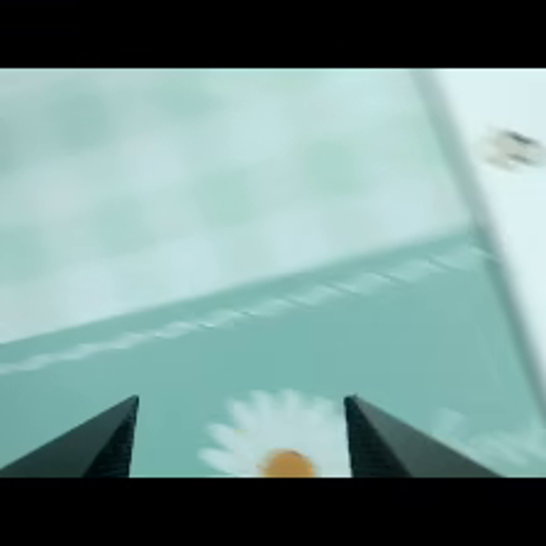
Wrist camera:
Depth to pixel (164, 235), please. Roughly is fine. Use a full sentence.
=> The distance between the lens and pixel (164, 235) is 16 inches.
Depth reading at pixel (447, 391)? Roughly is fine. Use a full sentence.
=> Measured from the camera, pixel (447, 391) is 15 inches away.
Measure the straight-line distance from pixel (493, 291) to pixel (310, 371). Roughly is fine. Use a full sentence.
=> The straight-line distance between pixel (493, 291) and pixel (310, 371) is 6 inches.
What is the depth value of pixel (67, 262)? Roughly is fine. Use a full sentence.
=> The range from the camera to pixel (67, 262) is 16 inches.
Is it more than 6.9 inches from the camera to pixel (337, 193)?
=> Yes.
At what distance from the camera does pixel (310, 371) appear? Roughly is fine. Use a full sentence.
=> The camera depth at pixel (310, 371) is 16 inches.
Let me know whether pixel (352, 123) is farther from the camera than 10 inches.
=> Yes.
